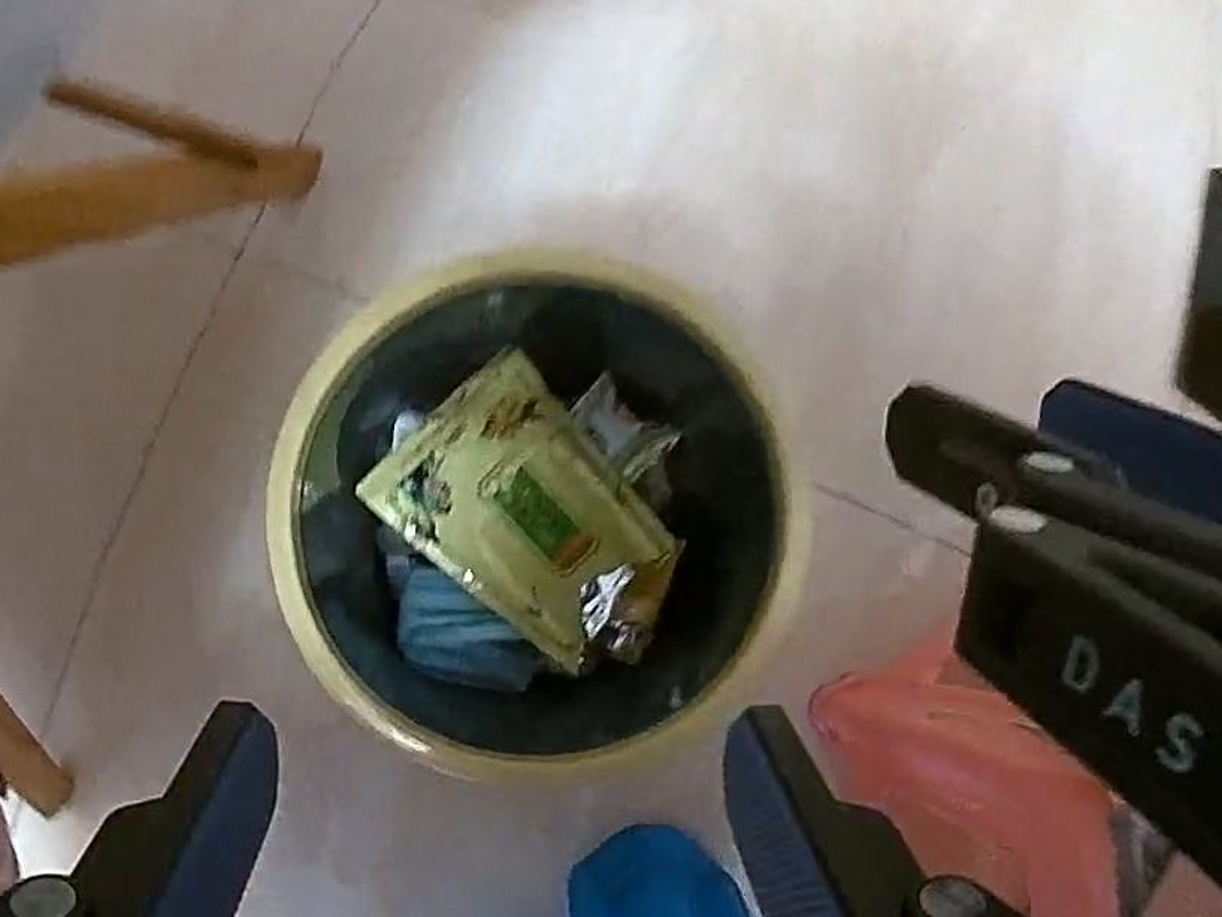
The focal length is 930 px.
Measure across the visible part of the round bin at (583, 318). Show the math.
Actual size ≈ 25.3 cm
Edges: (289, 622), (771, 415)
Apparent size = √((771 − 289)² + (622 − 415)²) = 525 px
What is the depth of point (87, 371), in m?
0.723
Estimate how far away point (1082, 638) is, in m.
0.085
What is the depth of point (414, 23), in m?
0.761
